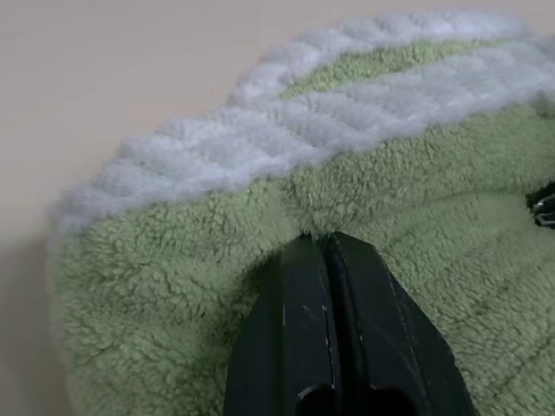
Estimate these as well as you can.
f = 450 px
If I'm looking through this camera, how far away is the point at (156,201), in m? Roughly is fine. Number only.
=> 0.09
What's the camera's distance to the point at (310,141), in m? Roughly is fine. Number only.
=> 0.10
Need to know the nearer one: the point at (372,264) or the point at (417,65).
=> point at (372,264)
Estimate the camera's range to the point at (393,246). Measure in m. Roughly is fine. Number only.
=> 0.10
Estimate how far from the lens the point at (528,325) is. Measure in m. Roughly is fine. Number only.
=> 0.09
